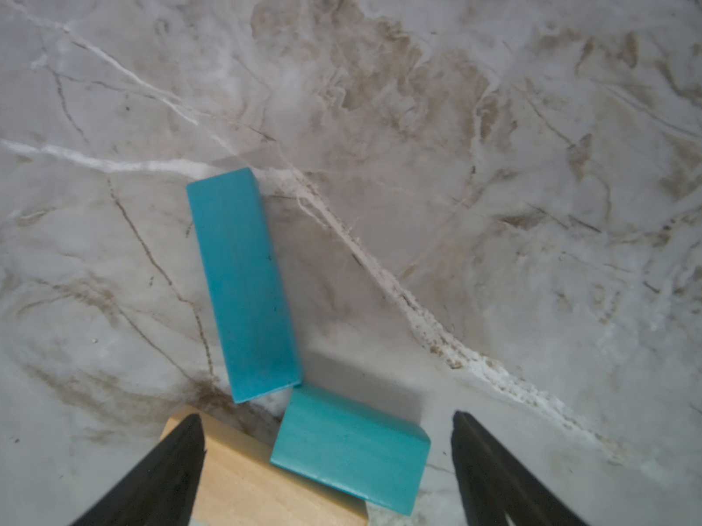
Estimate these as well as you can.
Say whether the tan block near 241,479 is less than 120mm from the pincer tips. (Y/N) Y
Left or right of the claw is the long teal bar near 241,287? left
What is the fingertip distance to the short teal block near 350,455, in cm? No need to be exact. 3
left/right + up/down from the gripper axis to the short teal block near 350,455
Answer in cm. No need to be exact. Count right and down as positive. (1, 3)
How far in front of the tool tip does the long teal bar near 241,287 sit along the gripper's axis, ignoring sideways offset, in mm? 44
